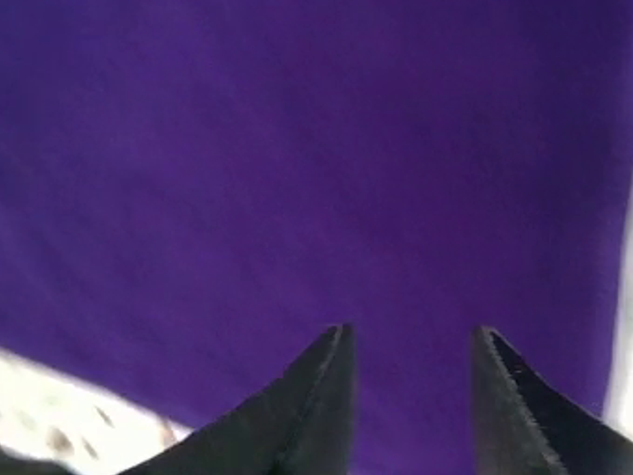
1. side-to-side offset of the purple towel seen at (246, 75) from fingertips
Taken left-right from the claw, the purple towel seen at (246, 75) is located 49 mm to the left.
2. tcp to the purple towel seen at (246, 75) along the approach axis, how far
Depth-wise, along the approach, the purple towel seen at (246, 75) lies in front of the fingers by 98 mm.
